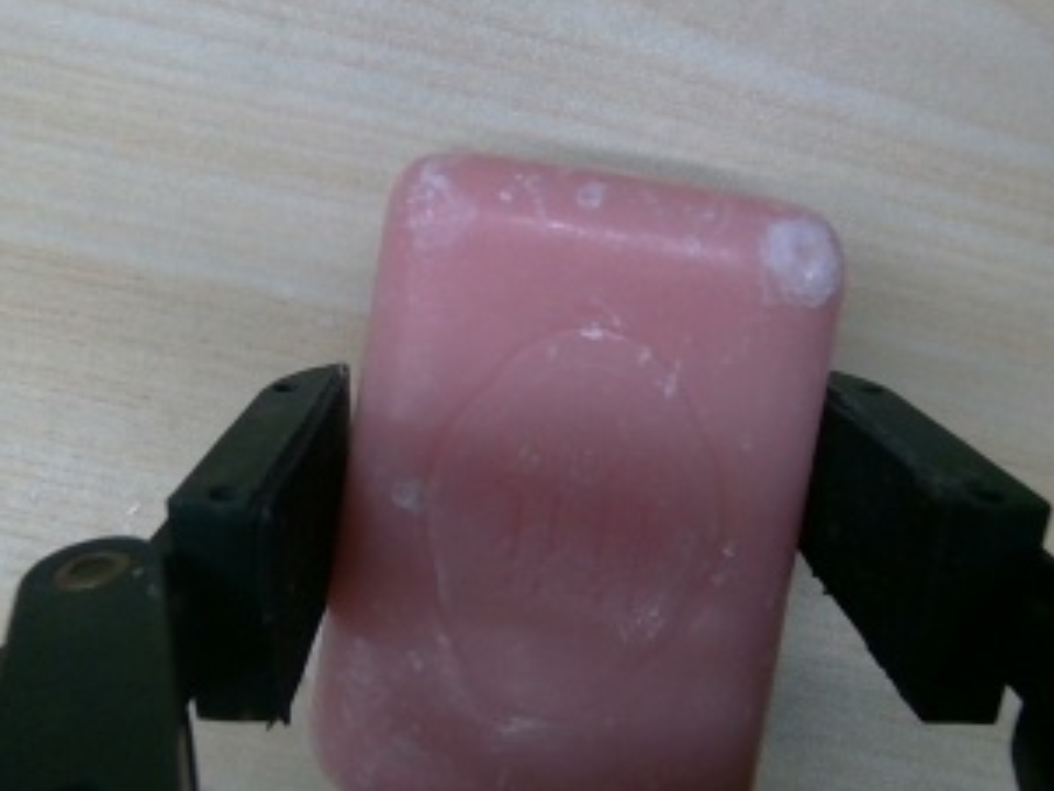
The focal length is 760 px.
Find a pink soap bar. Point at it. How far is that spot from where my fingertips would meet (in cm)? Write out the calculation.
Where the fingertips would meet: at (563, 414), depth: about 11.2 cm
Pink soap bar: at (593, 372), depth: about 7.7 cm
Forward = object depth - fingertip depth = 7.7 - 11.2 = -3.5 cm
Right of the fingertips: about 0.0 cm
Down from the fingertips: about -0.6 cm
Total distance = sqrt(forward^2 + right^2 + down^2) = sqrt((-3.5)^2 + 0.0^2 + (-0.6)^2) = 3.6 cm
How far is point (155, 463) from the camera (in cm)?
11.7
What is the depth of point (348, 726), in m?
0.08
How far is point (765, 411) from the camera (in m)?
0.08
